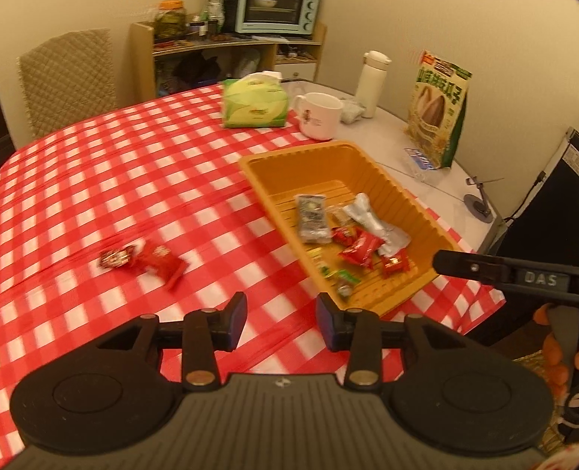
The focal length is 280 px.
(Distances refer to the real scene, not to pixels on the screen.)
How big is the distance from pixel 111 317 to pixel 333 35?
4.913ft

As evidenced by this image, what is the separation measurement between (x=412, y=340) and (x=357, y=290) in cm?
27.4

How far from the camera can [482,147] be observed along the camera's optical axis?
860 millimetres

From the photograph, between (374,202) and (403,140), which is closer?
(374,202)

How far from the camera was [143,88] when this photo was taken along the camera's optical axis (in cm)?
98.5

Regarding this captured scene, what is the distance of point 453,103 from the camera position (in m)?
0.488

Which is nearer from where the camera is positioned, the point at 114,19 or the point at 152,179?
the point at 152,179

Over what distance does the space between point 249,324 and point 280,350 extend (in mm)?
45

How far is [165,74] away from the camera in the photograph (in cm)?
114.9

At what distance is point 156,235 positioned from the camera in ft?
1.123

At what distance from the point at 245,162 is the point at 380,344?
335 mm

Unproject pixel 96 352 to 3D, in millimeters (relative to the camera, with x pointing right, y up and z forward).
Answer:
(-54, -34, 60)

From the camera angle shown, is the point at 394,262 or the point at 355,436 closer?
the point at 355,436

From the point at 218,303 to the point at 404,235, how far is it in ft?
0.863

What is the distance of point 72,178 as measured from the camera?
38.5 centimetres

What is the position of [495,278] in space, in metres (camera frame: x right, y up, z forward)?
(0.135, -0.029, 0.145)

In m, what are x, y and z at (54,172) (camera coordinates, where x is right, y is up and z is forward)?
(-0.456, 0.120, 0.387)

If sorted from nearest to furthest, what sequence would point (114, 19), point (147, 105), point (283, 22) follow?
point (147, 105), point (114, 19), point (283, 22)

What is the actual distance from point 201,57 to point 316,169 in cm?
118.4

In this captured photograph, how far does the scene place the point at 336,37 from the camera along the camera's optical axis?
1.148m

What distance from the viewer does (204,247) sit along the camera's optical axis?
1.143 feet

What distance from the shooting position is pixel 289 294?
327mm

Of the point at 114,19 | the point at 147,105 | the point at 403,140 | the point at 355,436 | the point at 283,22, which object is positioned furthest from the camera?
the point at 283,22
